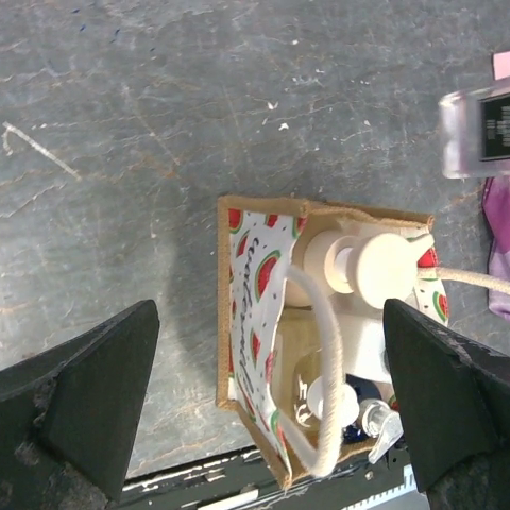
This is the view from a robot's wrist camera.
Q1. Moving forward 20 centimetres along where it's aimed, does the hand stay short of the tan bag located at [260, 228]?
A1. no

